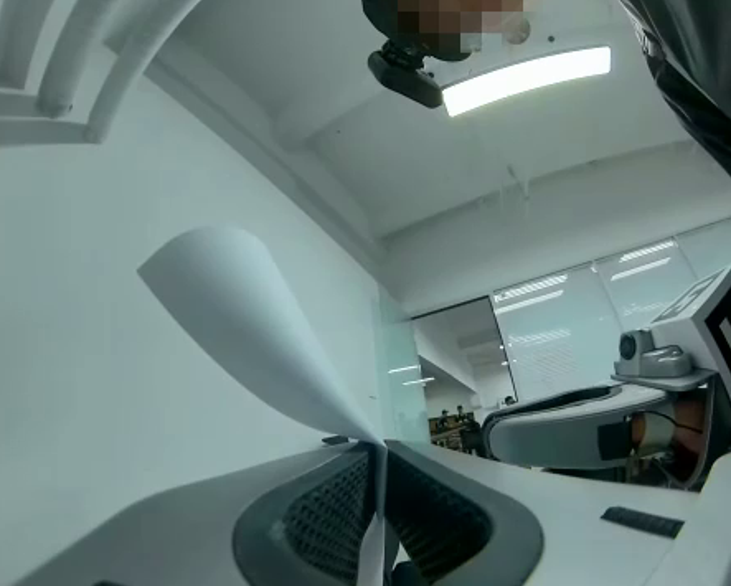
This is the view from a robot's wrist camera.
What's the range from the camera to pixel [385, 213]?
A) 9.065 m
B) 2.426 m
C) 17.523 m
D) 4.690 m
B
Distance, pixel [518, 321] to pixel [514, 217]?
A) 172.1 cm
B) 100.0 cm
B
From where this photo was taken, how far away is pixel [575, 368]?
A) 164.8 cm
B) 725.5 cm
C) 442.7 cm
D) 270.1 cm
A
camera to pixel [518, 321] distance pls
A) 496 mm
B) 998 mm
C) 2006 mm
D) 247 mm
C
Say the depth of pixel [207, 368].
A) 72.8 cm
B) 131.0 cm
A
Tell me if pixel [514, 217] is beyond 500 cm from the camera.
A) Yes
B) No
B
